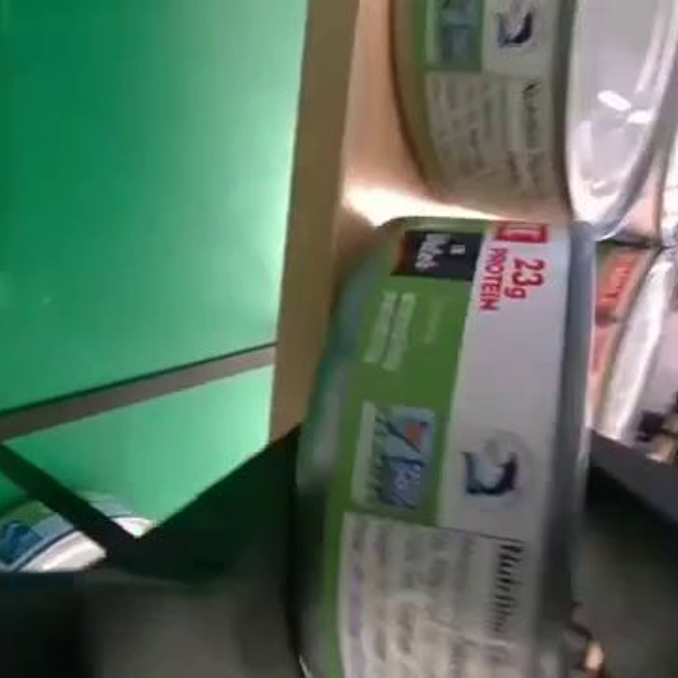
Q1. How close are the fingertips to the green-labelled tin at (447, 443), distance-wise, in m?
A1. about 0.031 meters

